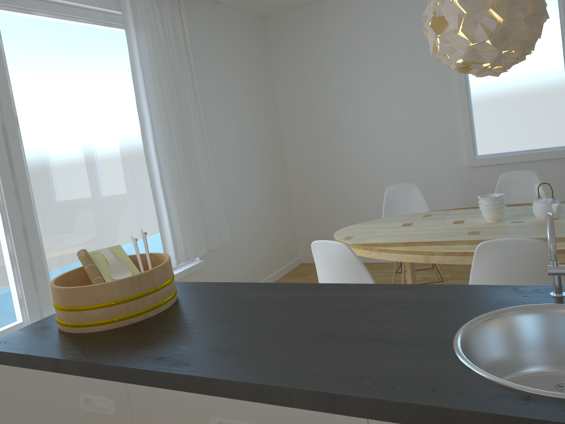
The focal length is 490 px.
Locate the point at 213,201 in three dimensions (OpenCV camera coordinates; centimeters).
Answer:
(-57, -9, 408)

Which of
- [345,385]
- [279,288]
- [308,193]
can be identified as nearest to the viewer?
[345,385]

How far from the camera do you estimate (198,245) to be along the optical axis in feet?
12.4

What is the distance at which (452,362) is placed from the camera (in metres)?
0.96

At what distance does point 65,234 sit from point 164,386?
2.20m

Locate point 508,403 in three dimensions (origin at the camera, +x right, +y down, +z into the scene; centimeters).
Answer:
(36, 31, 81)

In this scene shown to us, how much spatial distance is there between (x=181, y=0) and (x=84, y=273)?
9.41 feet

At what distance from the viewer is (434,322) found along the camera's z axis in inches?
45.6

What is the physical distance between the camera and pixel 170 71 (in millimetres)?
3681

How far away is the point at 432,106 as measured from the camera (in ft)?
14.9

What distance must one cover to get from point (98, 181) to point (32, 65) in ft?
2.68

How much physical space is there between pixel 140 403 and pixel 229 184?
333 cm

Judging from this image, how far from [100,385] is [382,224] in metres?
2.48

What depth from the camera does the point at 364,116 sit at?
4861 mm

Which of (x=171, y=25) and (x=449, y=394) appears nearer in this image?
(x=449, y=394)

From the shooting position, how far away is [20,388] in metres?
1.41

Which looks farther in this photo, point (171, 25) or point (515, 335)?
point (171, 25)

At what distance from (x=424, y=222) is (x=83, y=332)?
239 cm

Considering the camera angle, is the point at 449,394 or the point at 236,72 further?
the point at 236,72

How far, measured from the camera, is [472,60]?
8.39 feet

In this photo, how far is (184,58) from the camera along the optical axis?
3885mm

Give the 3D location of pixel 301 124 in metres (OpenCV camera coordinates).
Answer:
(0.20, -0.93, 5.20)

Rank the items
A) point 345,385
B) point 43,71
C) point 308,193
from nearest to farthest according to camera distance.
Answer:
1. point 345,385
2. point 43,71
3. point 308,193
